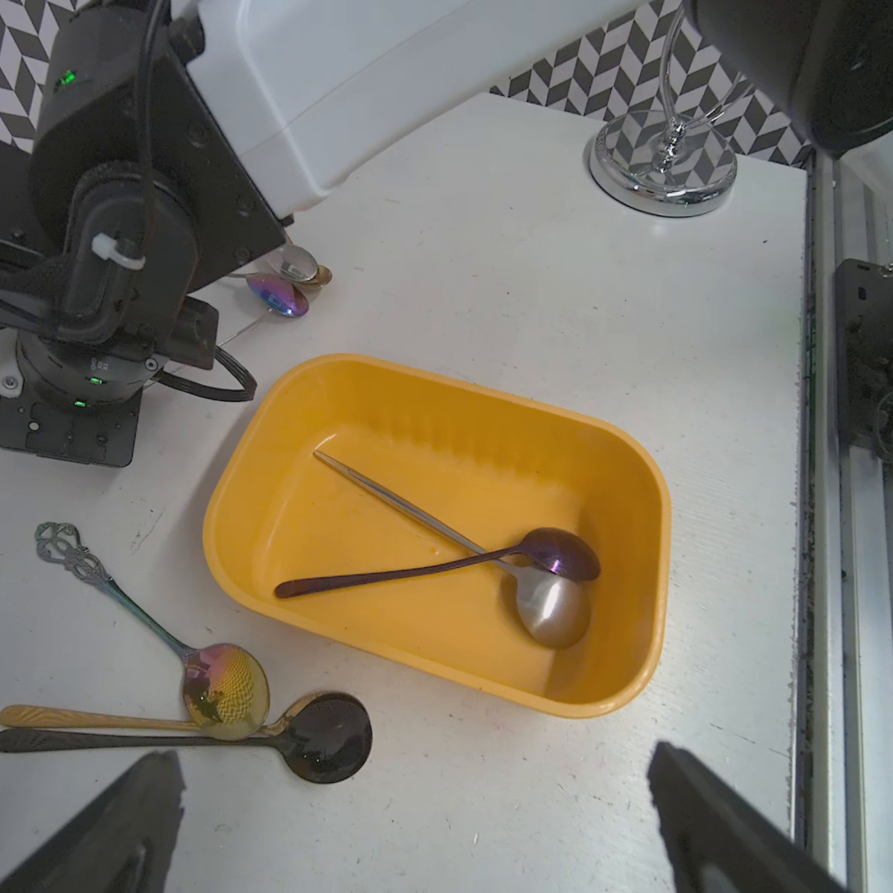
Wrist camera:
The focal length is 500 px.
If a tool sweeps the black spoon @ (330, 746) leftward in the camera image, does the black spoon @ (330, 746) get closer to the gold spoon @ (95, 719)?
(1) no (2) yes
2
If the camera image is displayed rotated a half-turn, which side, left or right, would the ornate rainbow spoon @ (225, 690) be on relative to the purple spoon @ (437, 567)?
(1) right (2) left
1
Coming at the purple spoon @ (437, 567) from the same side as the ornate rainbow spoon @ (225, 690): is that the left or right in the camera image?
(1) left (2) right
1
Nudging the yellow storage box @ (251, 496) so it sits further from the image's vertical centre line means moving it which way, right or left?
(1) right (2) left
2
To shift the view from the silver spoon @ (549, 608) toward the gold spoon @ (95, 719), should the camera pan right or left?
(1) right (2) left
2
